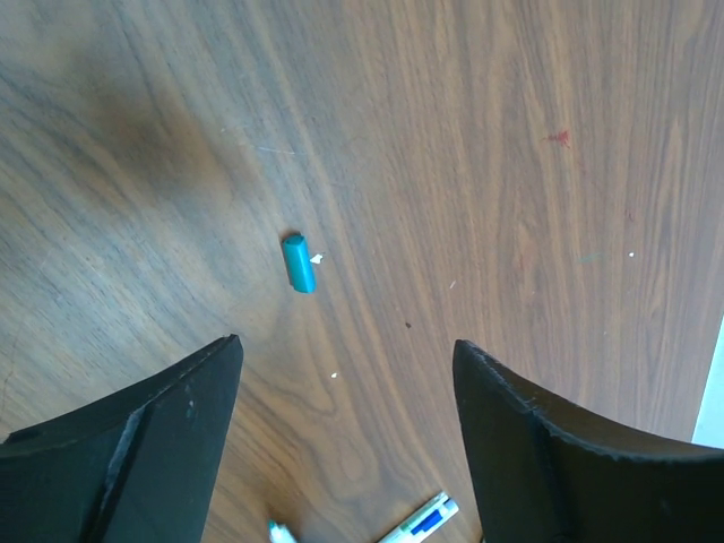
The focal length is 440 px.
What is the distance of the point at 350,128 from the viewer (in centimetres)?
22.8

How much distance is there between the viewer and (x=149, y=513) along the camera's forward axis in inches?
3.36

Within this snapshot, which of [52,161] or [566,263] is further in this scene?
[566,263]

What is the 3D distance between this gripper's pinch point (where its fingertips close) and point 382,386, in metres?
0.18

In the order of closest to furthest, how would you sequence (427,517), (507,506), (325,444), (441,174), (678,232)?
(507,506) < (441,174) < (325,444) < (427,517) < (678,232)

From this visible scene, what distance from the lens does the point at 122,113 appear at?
178 mm

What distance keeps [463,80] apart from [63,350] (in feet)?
0.82

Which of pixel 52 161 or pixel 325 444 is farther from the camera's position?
pixel 325 444

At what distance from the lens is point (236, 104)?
0.649 feet

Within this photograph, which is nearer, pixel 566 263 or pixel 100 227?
pixel 100 227

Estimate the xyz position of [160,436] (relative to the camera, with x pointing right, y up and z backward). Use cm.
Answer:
(-4.2, -3.3, -8.9)

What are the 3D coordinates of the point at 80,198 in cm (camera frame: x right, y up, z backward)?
(-12.1, 3.2, -18.3)

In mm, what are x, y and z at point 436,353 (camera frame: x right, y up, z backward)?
(51, -60, -337)

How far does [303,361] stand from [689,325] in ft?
1.74

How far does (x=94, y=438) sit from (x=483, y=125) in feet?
0.85

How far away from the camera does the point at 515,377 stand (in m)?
0.11

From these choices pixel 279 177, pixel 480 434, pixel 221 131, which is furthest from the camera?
pixel 279 177

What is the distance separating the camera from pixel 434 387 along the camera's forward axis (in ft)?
1.16

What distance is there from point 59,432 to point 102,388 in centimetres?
17.6

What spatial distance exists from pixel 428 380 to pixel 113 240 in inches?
9.45

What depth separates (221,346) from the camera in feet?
0.42

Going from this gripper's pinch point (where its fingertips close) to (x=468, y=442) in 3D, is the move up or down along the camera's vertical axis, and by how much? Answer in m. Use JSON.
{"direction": "down", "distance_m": 0.023}

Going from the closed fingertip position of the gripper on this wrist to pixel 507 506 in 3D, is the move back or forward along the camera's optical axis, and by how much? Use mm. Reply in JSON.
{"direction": "back", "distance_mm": 57}

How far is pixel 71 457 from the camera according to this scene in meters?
0.06

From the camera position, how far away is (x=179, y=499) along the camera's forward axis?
9.9cm

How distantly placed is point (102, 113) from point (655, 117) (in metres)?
0.38

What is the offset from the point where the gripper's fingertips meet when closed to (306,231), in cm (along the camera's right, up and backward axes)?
(-2.6, 4.8, -9.2)
